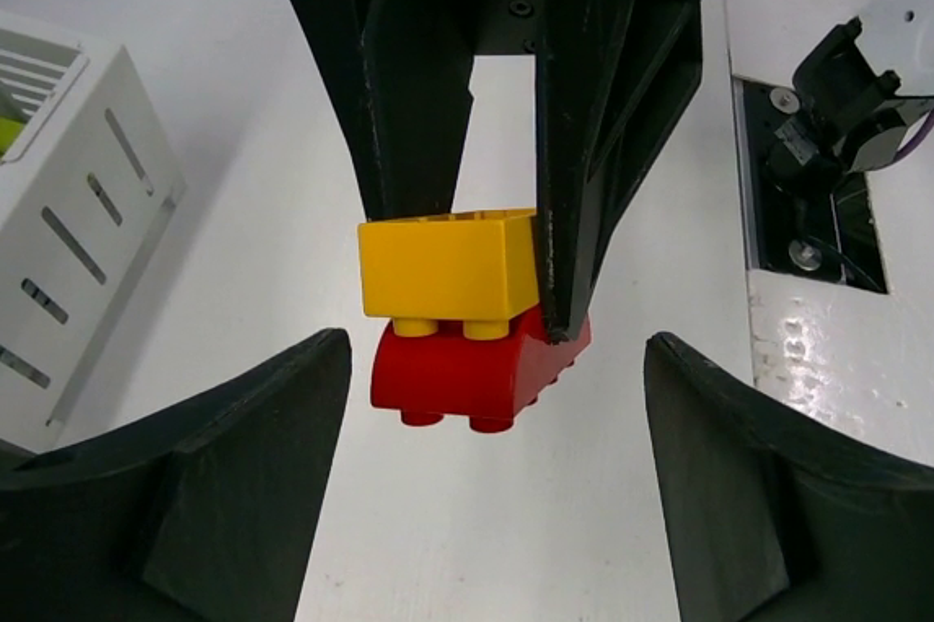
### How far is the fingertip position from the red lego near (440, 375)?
approx 2.7 cm

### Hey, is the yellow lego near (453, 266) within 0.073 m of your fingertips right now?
Yes

